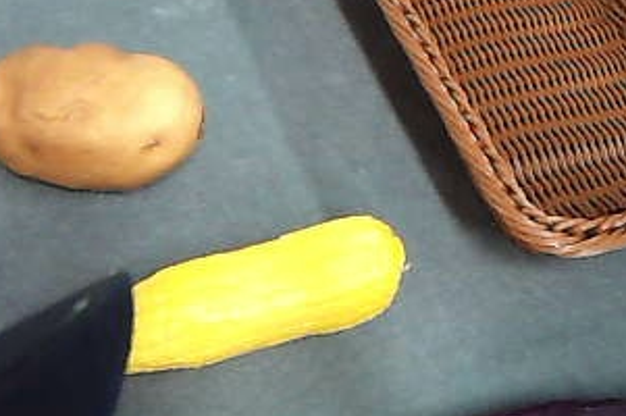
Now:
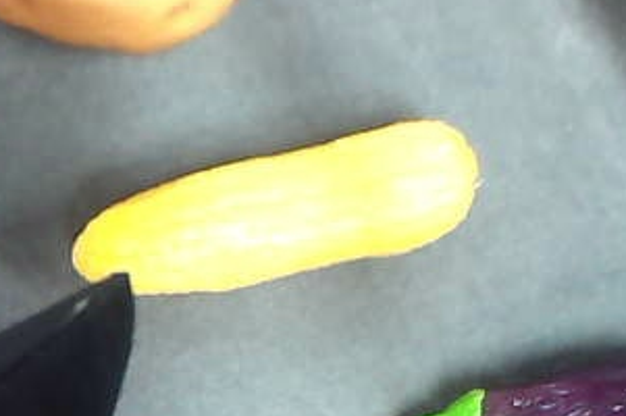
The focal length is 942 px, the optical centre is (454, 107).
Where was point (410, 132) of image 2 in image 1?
[341, 225]
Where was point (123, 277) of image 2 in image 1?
on the gripper
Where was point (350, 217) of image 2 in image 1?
[293, 292]
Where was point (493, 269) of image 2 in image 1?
[432, 343]
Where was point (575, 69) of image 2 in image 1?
hidden
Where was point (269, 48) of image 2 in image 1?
[234, 181]
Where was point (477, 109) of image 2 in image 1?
[412, 215]
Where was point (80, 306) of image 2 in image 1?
on the gripper
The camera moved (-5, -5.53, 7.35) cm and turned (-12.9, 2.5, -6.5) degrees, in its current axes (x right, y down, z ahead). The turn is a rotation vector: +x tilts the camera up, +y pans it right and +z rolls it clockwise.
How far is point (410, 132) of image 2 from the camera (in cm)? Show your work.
Match in image 1: (341, 225)
Lens distortion: small
Corrected for the turn = (341, 225) rotated by (12.9, -2.5, 6.5) degrees = (299, -4)
Shift in y = -4 − 132 = -136 px
Pixels from centre = -4 − 107 = -111 px
Depth = (focal length × move down − pixels from centre × move ahead) ÷ shift = (942 × (-5.53) − (-111) × 7.35) ÷ (-136) = (-5209.26 − (-815.85)) ÷ (-136) = -4393.41 ÷ (-136) = 32.3 cm
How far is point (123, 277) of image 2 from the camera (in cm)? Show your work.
Match in image 1: it moves with the camera, so can't triangulate
Depth ≈ 12.9 cm
